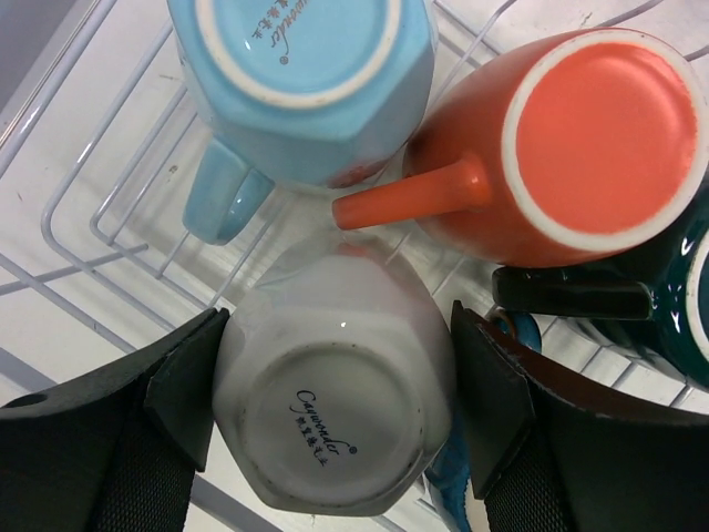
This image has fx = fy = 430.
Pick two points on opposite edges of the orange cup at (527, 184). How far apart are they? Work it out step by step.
Real size ≈ 6.5 cm
Endpoints: (490, 62), (553, 266)
Size in the image = √((553 - 490)² + (266 - 62)²) = 214 px
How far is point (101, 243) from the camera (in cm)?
23.5
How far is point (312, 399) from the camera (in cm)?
10.3
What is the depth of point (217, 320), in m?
0.13
